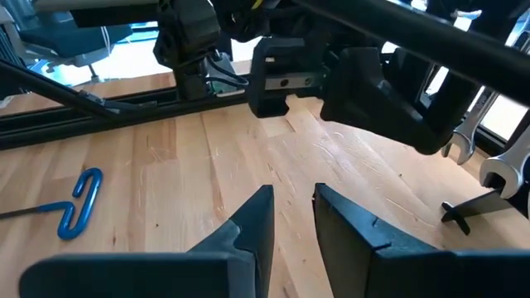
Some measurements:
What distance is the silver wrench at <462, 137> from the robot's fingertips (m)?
About 0.185 m

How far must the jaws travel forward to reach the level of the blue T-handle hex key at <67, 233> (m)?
About 0.139 m

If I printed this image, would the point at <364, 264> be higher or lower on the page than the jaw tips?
Lower

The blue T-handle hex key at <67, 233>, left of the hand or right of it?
Left

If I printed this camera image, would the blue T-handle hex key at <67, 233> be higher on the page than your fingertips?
No

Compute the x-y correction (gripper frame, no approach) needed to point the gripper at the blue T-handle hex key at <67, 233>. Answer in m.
0.229 m to the left, then 0.128 m down

